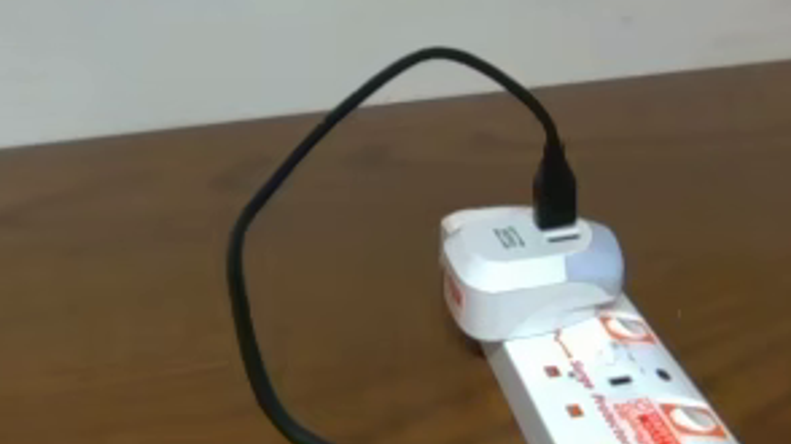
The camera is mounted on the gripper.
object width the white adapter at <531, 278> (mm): 70
